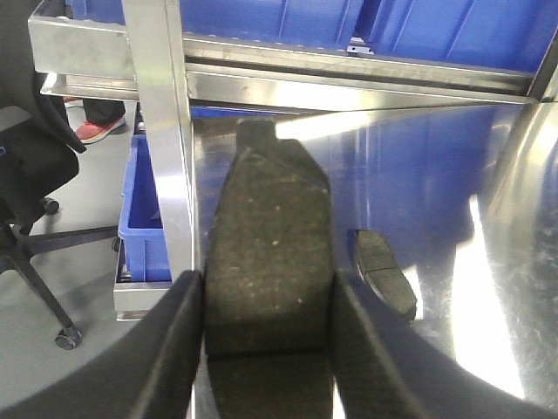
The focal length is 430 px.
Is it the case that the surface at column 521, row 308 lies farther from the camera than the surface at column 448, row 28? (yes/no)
No
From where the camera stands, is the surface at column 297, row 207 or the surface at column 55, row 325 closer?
surface at column 297, row 207
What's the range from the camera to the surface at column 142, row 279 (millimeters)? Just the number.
903
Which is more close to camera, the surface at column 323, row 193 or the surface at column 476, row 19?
surface at column 323, row 193
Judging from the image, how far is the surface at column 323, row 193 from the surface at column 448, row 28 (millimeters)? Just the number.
695
